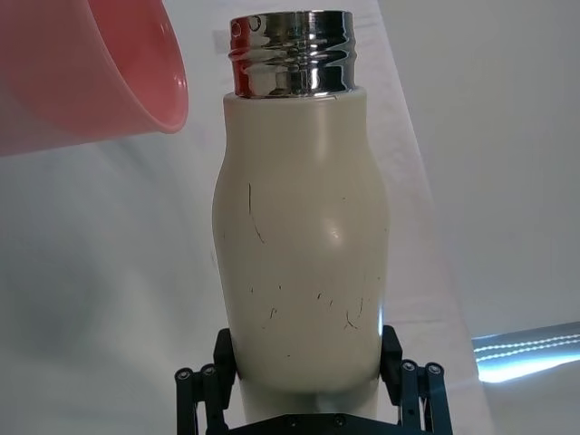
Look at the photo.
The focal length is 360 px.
- From where this photo was taken, how far away is the point at (511, 343)? Report lengths in centimetres.
- 76.1 cm from the camera.
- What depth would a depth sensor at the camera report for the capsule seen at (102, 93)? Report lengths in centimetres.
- I don't see any capsule in this image.
- Can you tell me which is farther away, the thermos seen at (299, 235) or the point at (401, 198)?
- Farther: the point at (401, 198)
- How far back from the lens is the point at (119, 417)? Report lengths in centimetres.
- 19.0 cm, roughly.
